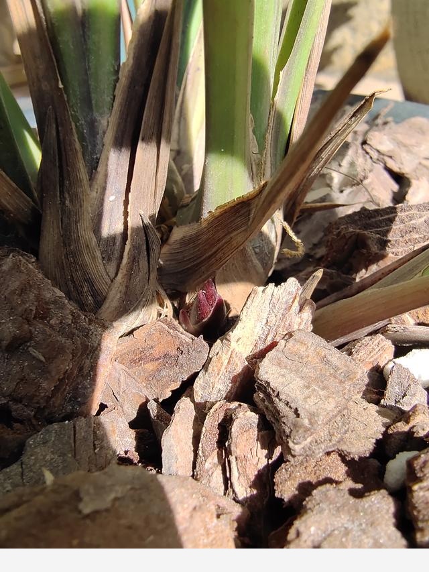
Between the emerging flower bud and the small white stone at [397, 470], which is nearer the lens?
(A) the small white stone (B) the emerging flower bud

(A)

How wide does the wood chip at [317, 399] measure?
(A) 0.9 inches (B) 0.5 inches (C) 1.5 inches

(A)

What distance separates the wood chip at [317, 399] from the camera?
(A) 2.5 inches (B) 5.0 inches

(B)

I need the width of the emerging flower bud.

0.4 inches

